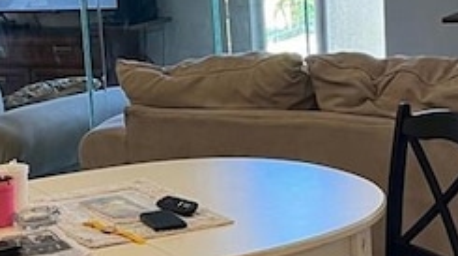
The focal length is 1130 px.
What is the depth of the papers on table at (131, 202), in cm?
244.2
